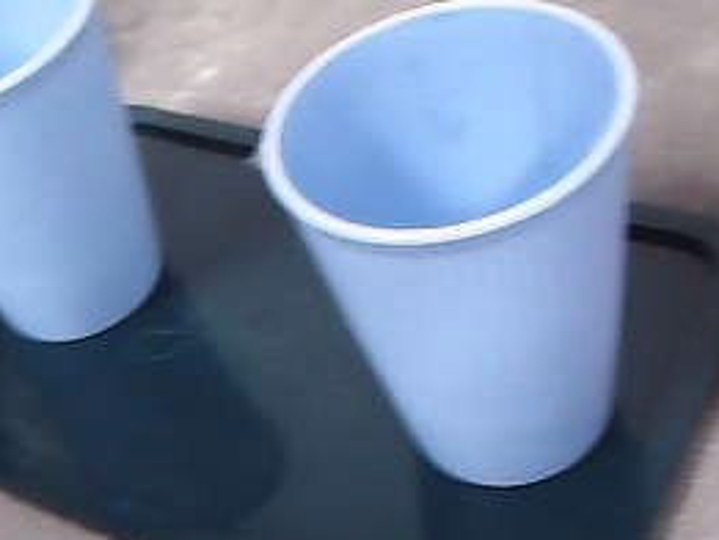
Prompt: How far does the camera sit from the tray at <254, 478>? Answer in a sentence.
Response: The depth of the tray at <254, 478> is 34.8 centimetres.

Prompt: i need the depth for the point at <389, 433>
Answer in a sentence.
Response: The scene depth at the point at <389, 433> is 34.9 centimetres.

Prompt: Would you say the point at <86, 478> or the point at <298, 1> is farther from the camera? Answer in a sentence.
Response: As for the point at <86, 478> and the point at <298, 1>, the farther away is the point at <298, 1>.

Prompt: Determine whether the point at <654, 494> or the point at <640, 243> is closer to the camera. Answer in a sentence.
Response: Between the point at <654, 494> and the point at <640, 243>, the one more in the foreground is the point at <654, 494>.

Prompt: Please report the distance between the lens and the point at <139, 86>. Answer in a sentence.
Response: The camera is separated from the point at <139, 86> by 49.7 centimetres.

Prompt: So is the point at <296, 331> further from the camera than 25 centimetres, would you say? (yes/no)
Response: Yes

